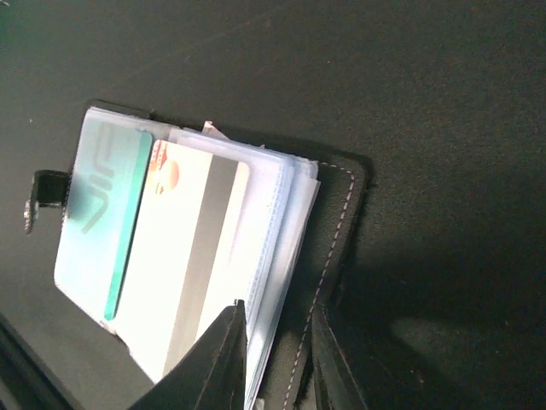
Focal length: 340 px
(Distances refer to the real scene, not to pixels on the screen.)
the point at 415,350–the point at 388,296 distance: 15 mm
3D dist the point at 424,387 to the point at 161,312: 92 mm
lens-to-point at 415,350 distance: 89 mm
distance camera to the point at 161,312: 127 mm
the point at 365,135 camera depth: 98 mm
sensor-to-point at 77,321 distance: 180 mm
